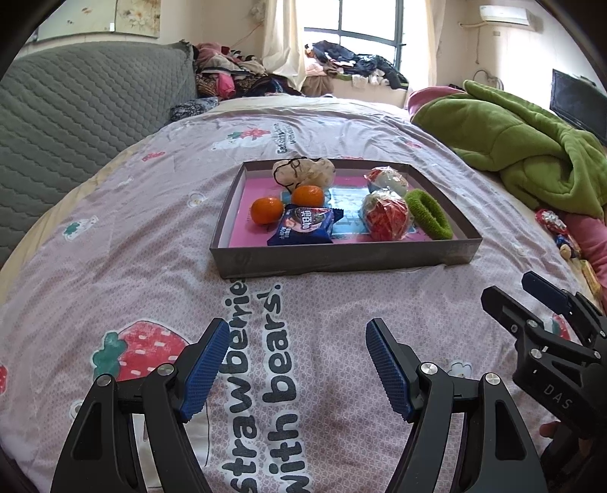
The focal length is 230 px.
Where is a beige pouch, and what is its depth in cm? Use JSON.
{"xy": [304, 171], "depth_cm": 27.1}
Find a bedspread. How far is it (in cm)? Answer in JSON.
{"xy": [151, 265], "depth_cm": 22.4}
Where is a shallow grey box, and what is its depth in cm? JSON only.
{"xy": [341, 256], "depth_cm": 21.1}
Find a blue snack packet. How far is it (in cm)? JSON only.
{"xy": [301, 225], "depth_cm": 23.4}
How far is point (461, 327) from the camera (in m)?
0.17
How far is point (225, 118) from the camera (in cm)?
71.8
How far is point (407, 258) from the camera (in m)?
0.22
